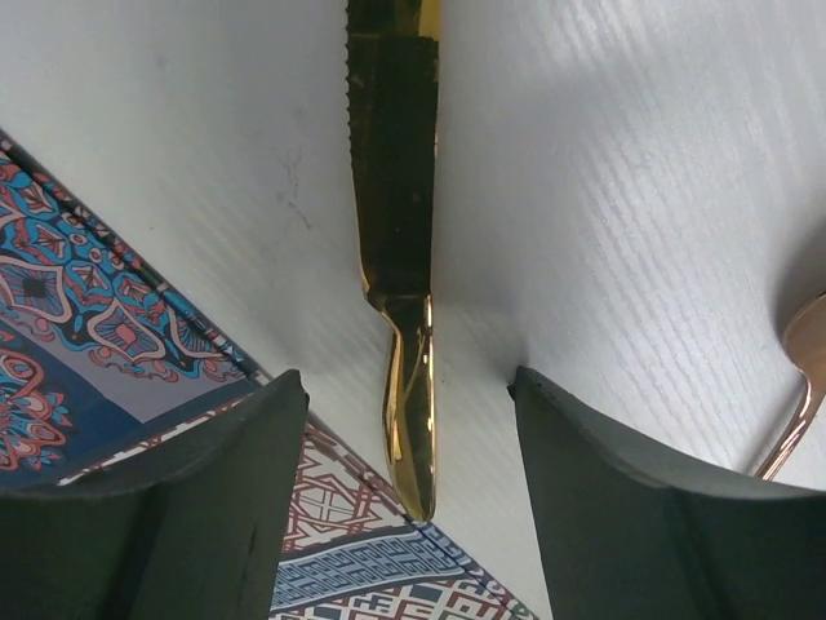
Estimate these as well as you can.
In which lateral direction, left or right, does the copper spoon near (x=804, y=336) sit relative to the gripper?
I'd say right.
